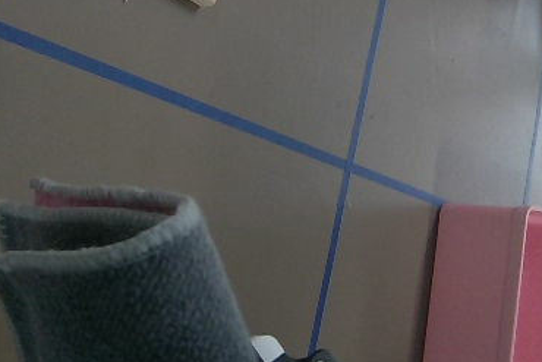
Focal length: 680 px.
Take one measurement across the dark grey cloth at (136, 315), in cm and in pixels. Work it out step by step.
True span ≈ 6.6 cm
Opposite edges: (21, 358), (227, 283)
Span in pixels = √((227 − 21)² + (358 − 283)²) = 219 px
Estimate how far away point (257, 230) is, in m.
0.583
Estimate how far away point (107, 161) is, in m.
0.481
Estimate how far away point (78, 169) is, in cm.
46.6
